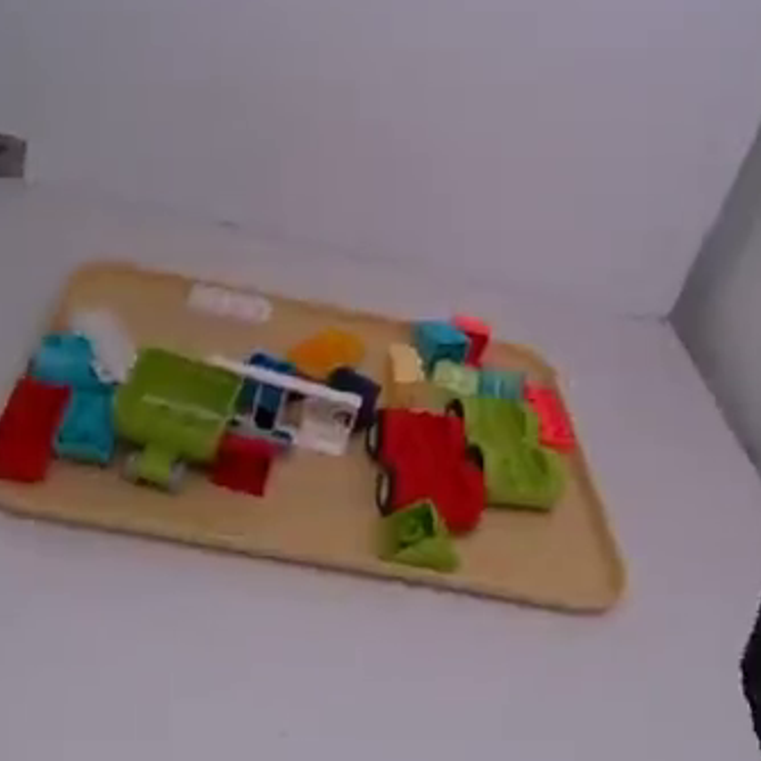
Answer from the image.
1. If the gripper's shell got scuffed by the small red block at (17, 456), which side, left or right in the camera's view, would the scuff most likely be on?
left
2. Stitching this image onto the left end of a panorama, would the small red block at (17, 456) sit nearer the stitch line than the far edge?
no
